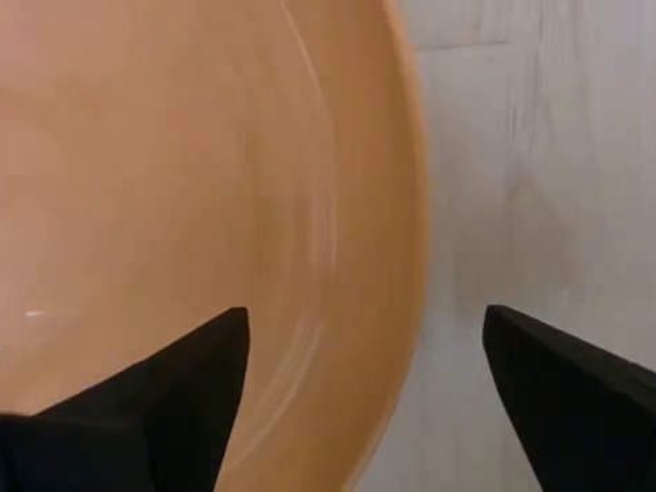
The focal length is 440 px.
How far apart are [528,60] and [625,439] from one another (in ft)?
0.289

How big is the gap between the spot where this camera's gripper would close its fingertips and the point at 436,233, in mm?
34

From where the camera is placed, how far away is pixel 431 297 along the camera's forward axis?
0.126m

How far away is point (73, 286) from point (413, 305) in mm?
104

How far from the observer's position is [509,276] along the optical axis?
12.3 centimetres

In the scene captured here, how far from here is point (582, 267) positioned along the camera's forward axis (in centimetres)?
12.0

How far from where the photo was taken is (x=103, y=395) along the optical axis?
62 mm

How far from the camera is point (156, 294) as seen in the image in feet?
0.439

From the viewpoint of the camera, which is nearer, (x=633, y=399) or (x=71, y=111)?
(x=633, y=399)

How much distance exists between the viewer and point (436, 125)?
0.380 ft

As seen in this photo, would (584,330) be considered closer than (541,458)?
No

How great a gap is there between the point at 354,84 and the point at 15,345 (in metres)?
0.135

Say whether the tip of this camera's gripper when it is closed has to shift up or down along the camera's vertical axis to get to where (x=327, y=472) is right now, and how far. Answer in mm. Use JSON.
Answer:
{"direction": "down", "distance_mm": 52}

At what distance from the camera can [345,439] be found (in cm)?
13.5

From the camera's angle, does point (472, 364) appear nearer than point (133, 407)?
No

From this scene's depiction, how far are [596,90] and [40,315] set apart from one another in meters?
0.172

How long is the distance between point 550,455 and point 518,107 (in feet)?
0.266

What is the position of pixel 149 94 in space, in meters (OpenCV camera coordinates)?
(-0.049, -0.042, 0.121)

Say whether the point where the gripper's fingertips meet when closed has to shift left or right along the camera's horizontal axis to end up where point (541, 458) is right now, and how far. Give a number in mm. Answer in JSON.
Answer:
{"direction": "right", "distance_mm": 32}

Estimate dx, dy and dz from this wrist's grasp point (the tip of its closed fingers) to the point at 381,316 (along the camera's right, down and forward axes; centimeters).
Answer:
(0.7, 0.1, 1.7)

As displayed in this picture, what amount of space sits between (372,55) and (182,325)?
3.74 inches

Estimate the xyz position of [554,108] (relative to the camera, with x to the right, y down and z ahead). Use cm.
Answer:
(5.7, -3.5, 11.2)

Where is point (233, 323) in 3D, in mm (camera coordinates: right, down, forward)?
(-20, 16, 93)

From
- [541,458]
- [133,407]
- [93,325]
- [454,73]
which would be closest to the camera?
[133,407]

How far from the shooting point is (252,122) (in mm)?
120

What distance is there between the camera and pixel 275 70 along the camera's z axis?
0.117 m

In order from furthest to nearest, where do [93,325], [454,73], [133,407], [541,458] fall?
[93,325] → [454,73] → [541,458] → [133,407]
